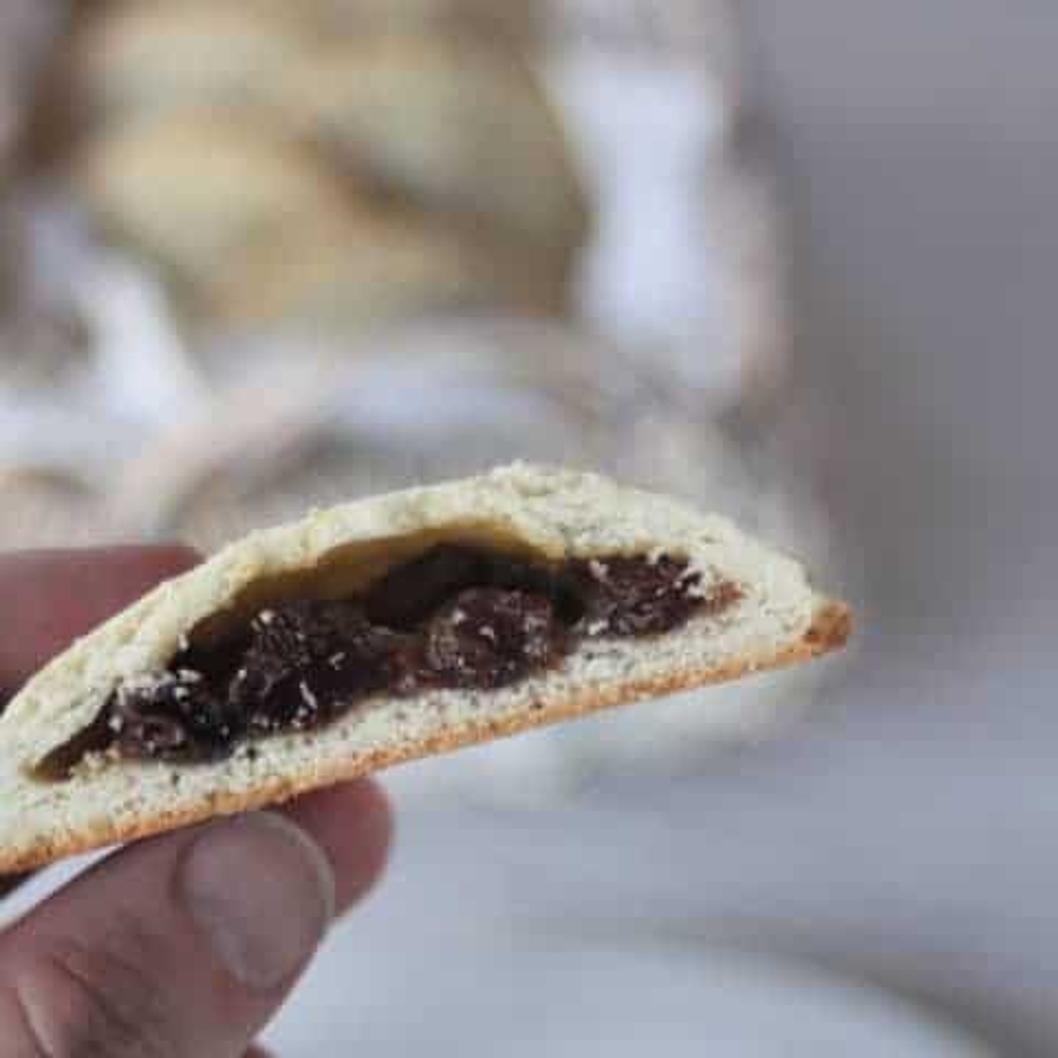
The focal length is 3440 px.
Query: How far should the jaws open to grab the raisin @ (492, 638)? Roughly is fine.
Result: About 0.01m across.
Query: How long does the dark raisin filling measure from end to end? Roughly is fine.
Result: I'd put the dark raisin filling at 0.05m.
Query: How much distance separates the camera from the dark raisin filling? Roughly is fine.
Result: Maybe 0.28m.
